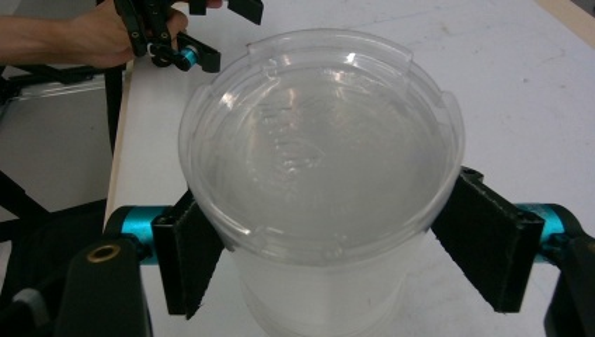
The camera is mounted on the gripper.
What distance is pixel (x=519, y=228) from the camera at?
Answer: 0.07m.
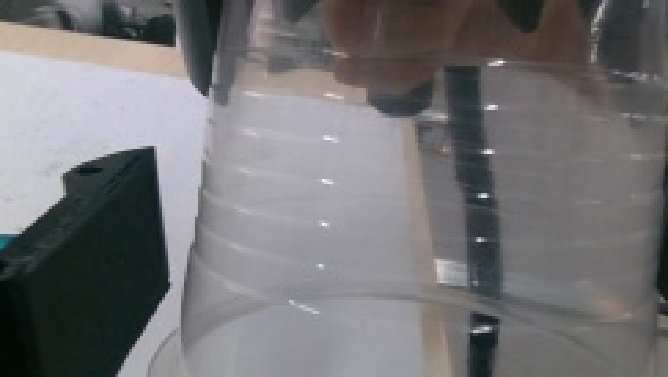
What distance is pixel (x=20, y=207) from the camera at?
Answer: 0.33m.
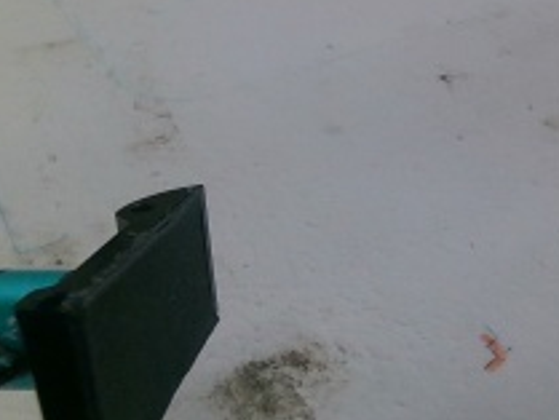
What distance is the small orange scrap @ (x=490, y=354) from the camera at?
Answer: 0.14m.
